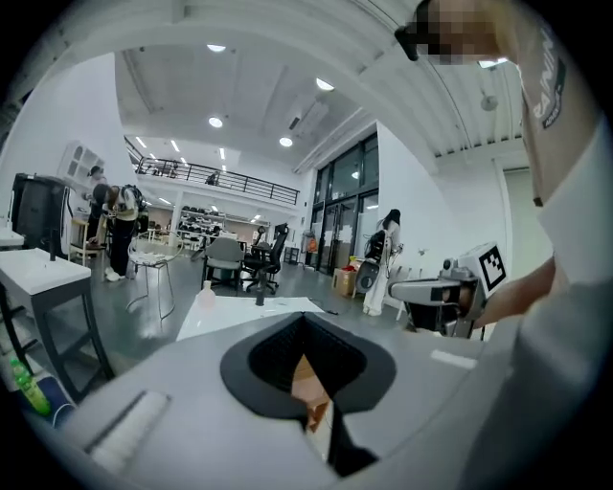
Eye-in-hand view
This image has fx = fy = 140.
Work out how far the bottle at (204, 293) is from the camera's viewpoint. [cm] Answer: Roughly 53.3 cm.
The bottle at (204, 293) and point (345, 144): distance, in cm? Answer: Straight line: 558.7 cm.
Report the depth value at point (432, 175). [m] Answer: Around 1.927 m.
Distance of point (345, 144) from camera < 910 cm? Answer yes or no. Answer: Yes.
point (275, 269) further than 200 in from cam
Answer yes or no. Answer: No.
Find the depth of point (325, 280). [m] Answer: 3.759 m from the camera.
